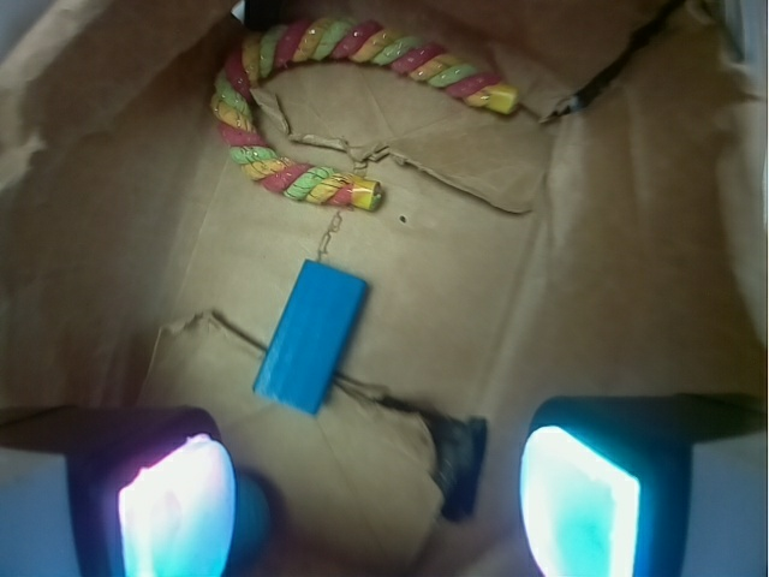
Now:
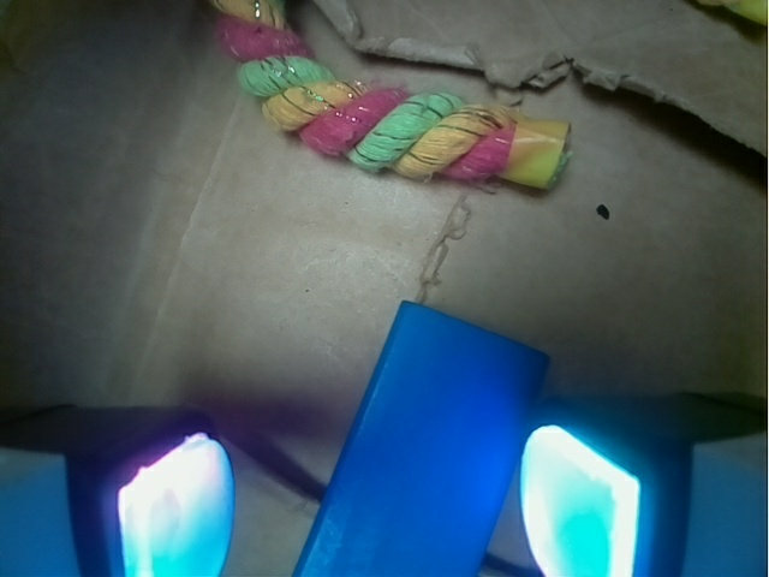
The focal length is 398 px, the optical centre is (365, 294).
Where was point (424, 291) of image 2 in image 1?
[319, 256]
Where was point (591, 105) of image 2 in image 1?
[400, 167]
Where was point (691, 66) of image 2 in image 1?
[452, 146]
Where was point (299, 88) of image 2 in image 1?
[259, 162]
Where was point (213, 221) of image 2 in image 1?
[215, 222]
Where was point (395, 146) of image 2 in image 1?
[303, 191]
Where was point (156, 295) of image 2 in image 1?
[186, 259]
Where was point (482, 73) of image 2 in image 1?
[347, 153]
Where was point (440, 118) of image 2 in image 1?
[322, 179]
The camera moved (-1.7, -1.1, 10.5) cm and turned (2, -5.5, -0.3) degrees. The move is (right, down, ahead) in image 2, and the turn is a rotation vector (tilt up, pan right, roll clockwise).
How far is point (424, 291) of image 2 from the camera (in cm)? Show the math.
Same point in image 1: (319, 256)
Lens distortion: small
Corrected for the turn = (319, 256) rotated by (-2, 5.5, 0.3) degrees = (358, 270)
Shift in x = 358 - 424 = -66 px
Pixels from centre = 358 - 365 = -7 px
Depth = (focal length * move right - pixels from centre * move ahead) / shift = (398 * (-1.7) - (-7) * 10.5) / (-66) = (-676.6 - (-73.5)) / (-66) = -603.1 / (-66) = 9.1 cm
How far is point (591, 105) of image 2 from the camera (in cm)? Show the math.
Same point in image 1: (400, 167)
Lens distortion: too large to triangulate
Depth ≈ 8.9 cm
